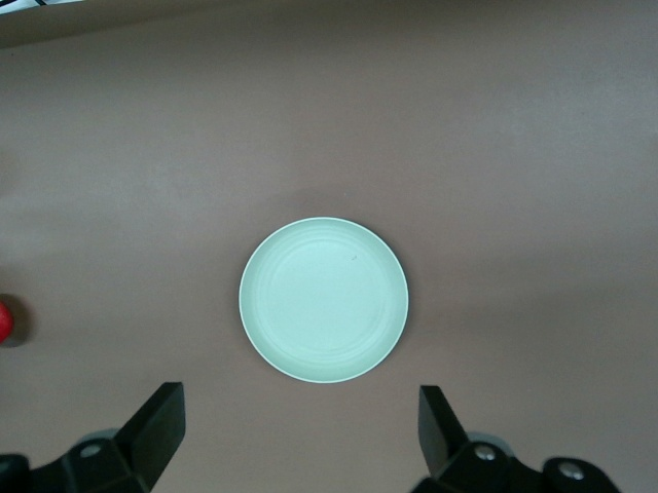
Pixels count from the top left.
Fingertips: closer than 80 centimeters to the green plate seen at (325, 295)? yes
